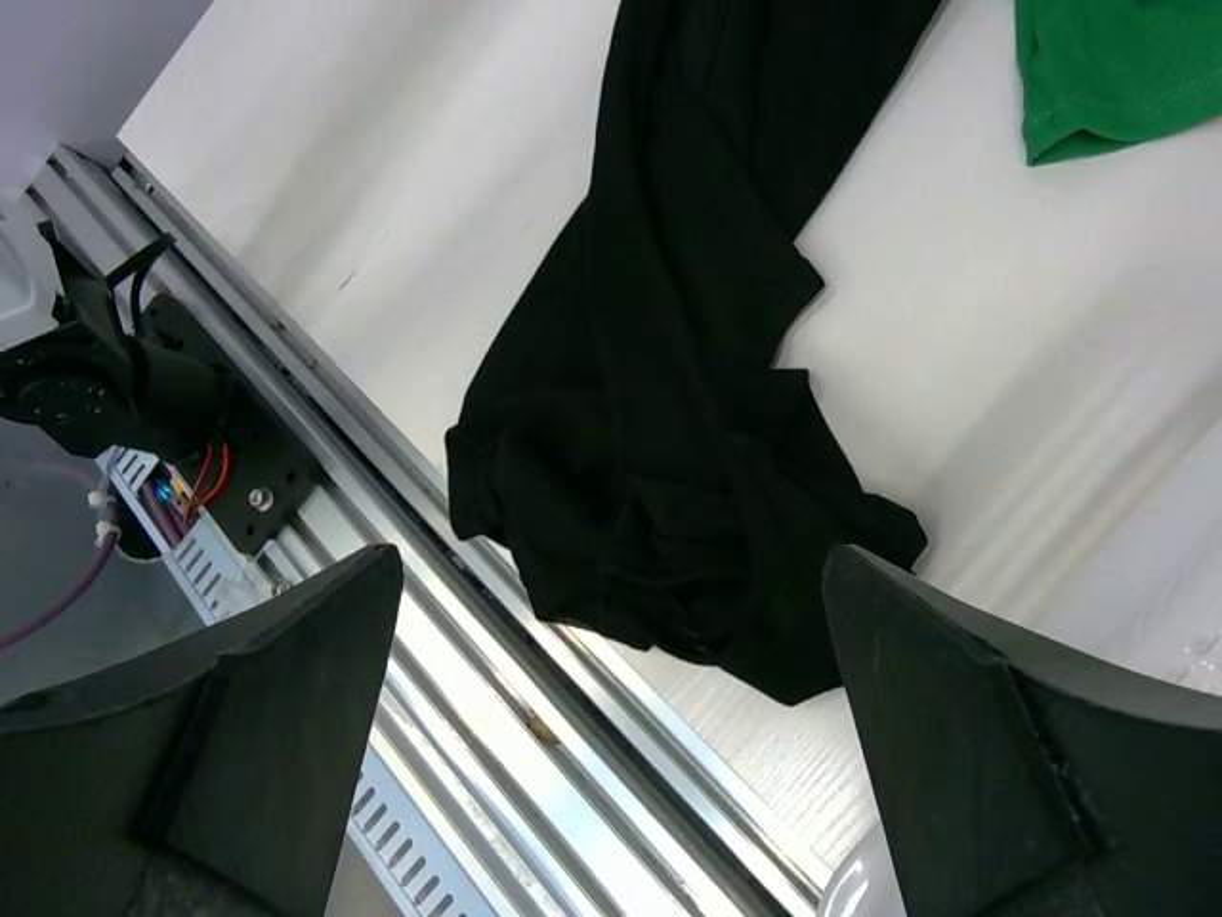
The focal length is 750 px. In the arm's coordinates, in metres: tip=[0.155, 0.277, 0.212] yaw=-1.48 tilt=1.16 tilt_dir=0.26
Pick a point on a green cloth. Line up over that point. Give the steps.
Green cloth: pixel (1121, 75)
Going straight down, the gripper lands at: (765, 612)
Offset right in the image ≈ 0.158 m
Offset up in the image ≈ 0.216 m
Image right, in the arm's axes = (cos(yaw), sin(yaw)) = (cos(-1.48), sin(-1.48)) = (0.091, -0.996)
Image up, in the arm's axes = (-sin(yaw), cos(yaw)) = (0.996, 0.091)
Move = offset right × image right + offset up × image up = 0.158 × (0.091, -0.996) + 0.216 × (0.996, 0.091) = (0.230, -0.138) m
Target = tip + move = (0.155, 0.277) + (0.230, -0.138) = (0.385, 0.139) m
Length of the move = √(0.230² + (-0.138)²) = 0.268 m
Lined up before the move (within 0.02 m)? 0.268 ≥ 0.02, so no
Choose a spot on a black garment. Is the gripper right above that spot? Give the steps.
Black garment: pixel (669, 488)
Going straight down, the gripper lands at: (765, 612)
Offset right in the image ≈ -0.039 m
Offset up in the image ≈ 0.055 m
Image right, in the arm's axes = (cos(yaw), sin(yaw)) = (cos(-1.48), sin(-1.48)) = (0.091, -0.996)
Image up, in the arm's axes = (-sin(yaw), cos(yaw)) = (0.996, 0.091)
Move = offset right × image right + offset up × image up = -0.039 × (0.091, -0.996) + 0.055 × (0.996, 0.091) = (0.051, 0.044) m
Target = tip + move = (0.155, 0.277) + (0.051, 0.044) = (0.206, 0.321) m
Length of the move = √(0.051² + 0.044²) = 0.067 m
Lined up (within 0.02 m)? 0.067 ≥ 0.02, so no
